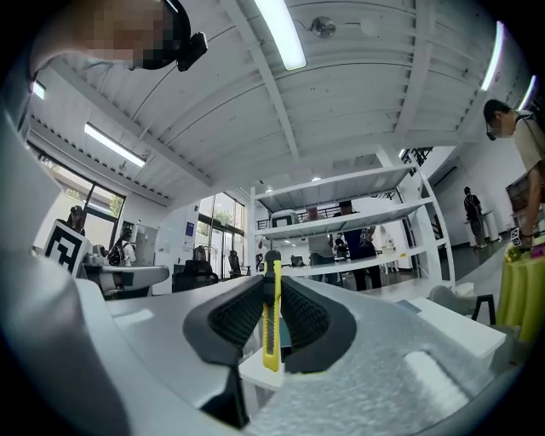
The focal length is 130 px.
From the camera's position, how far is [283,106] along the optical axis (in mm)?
1182

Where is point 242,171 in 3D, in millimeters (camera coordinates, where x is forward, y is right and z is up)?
(2351, -596, 792)

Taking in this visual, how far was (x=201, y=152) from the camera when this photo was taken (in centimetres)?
182.9

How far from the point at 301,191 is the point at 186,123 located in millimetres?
1765

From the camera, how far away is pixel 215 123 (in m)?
1.422

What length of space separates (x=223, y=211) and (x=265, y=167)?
12.640ft

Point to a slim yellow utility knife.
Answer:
(271, 317)

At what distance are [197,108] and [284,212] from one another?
1672mm

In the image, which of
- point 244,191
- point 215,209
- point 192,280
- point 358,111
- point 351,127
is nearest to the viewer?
point 192,280

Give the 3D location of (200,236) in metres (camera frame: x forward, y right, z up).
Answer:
(4.129, -2.569, -0.823)

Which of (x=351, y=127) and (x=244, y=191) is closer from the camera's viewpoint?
(x=351, y=127)

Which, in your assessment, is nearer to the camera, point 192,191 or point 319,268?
point 319,268

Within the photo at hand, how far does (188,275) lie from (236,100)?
79.22 inches

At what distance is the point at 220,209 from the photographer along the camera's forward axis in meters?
5.208

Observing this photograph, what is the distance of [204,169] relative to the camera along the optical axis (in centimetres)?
220.1

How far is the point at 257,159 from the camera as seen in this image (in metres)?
2.134

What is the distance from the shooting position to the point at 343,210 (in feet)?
5.256

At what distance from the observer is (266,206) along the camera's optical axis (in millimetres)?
1666
